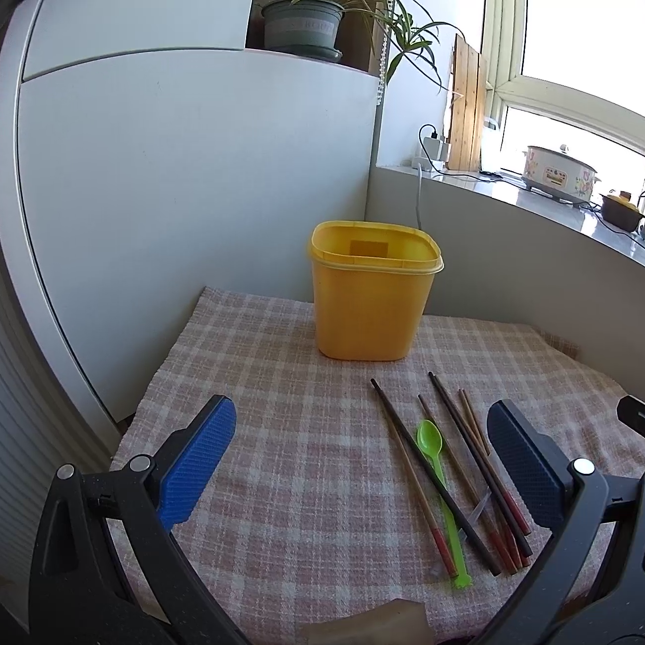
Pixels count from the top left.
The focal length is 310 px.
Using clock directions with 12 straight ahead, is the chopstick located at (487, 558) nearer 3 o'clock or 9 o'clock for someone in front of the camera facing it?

9 o'clock

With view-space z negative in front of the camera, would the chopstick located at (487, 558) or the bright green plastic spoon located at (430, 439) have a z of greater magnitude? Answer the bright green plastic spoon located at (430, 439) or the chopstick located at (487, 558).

The bright green plastic spoon

